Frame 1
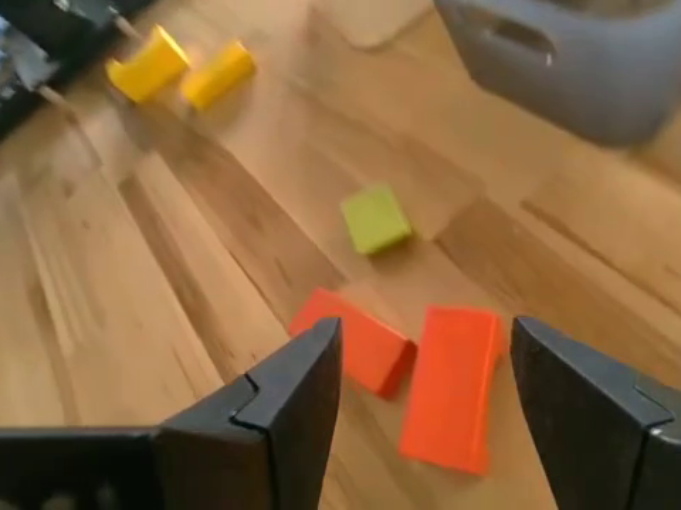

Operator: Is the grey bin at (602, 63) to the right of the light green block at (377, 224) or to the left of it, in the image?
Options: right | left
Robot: right
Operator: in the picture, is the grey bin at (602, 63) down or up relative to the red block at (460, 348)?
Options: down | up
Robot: up
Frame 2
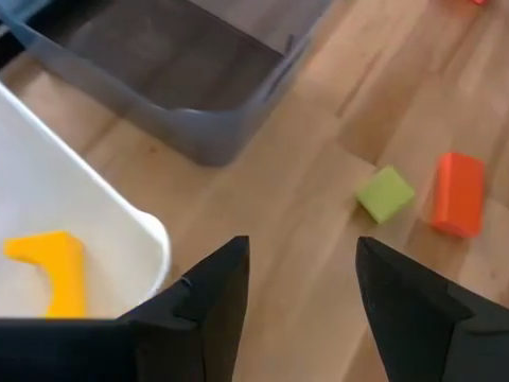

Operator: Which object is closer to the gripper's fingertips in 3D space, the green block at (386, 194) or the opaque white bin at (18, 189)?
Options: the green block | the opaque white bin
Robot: the green block
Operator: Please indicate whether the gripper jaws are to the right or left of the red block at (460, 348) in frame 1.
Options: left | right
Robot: left
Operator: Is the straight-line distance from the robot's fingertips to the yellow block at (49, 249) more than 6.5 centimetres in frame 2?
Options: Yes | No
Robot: Yes
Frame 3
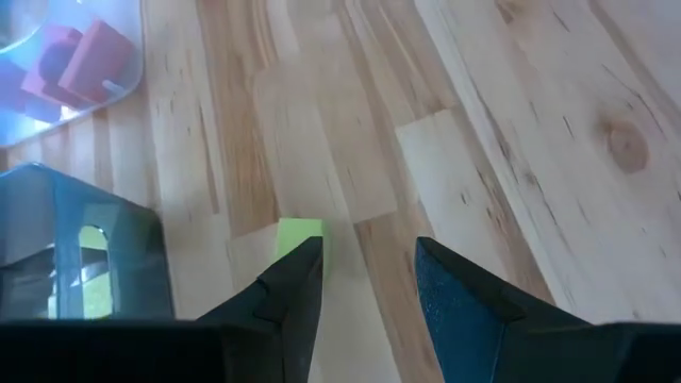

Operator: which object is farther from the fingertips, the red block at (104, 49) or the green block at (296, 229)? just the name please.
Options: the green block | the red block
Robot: the red block
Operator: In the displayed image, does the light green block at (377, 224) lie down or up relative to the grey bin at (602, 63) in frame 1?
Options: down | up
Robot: down
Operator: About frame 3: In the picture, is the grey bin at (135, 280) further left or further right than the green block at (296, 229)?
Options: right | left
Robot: left
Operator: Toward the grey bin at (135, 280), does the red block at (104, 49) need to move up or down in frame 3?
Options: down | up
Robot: down
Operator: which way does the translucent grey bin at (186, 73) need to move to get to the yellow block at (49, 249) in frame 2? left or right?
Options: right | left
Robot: left
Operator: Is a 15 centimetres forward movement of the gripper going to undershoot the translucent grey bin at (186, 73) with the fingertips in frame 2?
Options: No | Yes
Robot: Yes
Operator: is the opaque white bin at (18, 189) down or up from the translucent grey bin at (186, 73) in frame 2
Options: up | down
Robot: down
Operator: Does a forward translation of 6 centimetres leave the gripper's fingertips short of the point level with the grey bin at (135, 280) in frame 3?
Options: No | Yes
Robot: Yes
